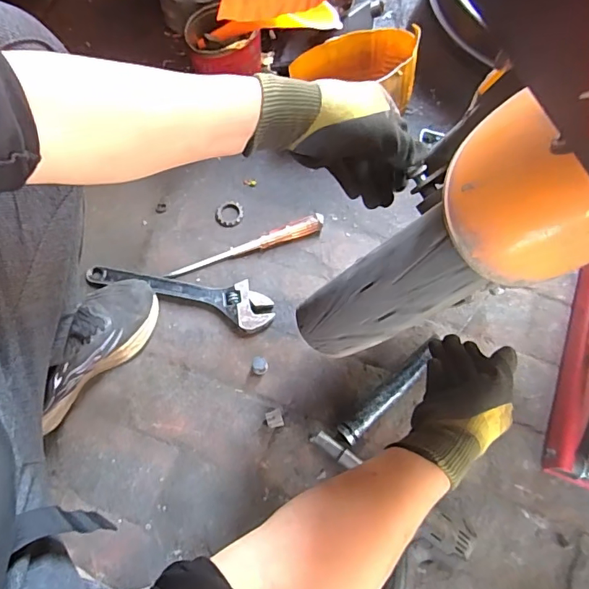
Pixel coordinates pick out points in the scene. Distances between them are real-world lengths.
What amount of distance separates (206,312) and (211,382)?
0.347ft

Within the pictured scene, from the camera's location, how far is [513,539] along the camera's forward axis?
23.41 inches

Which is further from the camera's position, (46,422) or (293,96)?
(46,422)

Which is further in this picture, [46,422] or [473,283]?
[46,422]

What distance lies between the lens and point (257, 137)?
1.263ft

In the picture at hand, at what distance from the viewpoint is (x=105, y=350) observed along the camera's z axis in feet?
2.03

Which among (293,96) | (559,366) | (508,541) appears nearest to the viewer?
(293,96)

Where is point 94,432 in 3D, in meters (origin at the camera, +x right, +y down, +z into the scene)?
(-0.269, 0.186, 0.628)

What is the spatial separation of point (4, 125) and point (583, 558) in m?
0.76

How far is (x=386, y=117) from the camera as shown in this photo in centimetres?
40.6

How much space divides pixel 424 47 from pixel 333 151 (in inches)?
22.18

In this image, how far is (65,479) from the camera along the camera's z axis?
1.982 feet

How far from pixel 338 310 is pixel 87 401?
1.483ft

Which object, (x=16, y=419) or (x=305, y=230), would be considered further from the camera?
(x=305, y=230)

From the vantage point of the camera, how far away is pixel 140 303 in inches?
25.52

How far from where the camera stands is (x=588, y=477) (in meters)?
0.59

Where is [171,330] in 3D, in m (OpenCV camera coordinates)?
(-0.180, 0.052, 0.682)

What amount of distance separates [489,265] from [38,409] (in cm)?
43.3

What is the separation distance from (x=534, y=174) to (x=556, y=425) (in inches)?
19.91

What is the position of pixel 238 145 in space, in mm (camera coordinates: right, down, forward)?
(-46, -123, 383)

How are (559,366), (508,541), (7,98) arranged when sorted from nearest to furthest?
(7,98), (508,541), (559,366)

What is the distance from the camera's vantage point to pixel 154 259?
28.72 inches

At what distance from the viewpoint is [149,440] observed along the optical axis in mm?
626
